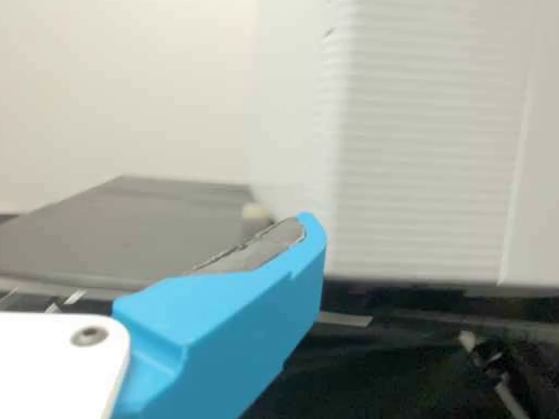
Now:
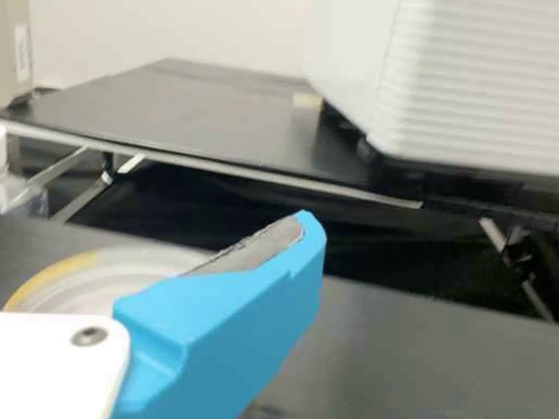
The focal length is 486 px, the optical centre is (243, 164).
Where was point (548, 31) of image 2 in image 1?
[454, 146]
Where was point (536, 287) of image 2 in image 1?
[511, 389]
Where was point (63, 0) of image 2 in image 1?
[16, 129]
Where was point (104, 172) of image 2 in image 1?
[52, 303]
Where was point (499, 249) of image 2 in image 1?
[469, 349]
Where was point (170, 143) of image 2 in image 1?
[107, 277]
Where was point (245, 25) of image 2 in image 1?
[197, 139]
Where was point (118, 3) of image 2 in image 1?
[72, 128]
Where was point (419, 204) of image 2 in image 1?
[369, 319]
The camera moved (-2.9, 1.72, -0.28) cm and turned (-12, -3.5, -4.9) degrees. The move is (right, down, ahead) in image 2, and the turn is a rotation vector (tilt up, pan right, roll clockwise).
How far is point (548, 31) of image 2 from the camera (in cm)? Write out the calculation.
Match in image 1: (454, 146)
Lens distortion: small
Without the rotation = (454, 146) rotated by (12, 3.5, 4.9) degrees = (502, 61)
Parallax in x = 502 - 548 = -46 px
Pixels from centre = 502 - 243 = 259 px
Depth = (focal length * move right - pixels from centre * move ahead) / parallax = (486 * (-2.9) - 259 * (-0.28)) / (-46) = (-1409.4 - (-72.52)) / (-46) = -1336.88 / (-46) = 29.1 cm
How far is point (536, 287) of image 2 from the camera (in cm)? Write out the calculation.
Match in image 1: (511, 389)
Lens distortion: small
Without the rotation = (511, 389) rotated by (12, 3.5, 4.9) degrees = (513, 302)
Parallax in x = 513 - 536 = -23 px
Pixels from centre = 513 - 243 = 270 px
Depth = (focal length * move right - pixels from centre * move ahead) / parallax = (486 * (-2.9) - 270 * (-0.28)) / (-23) = (-1409.4 - (-75.6)) / (-23) = -1333.8 / (-23) = 58.0 cm
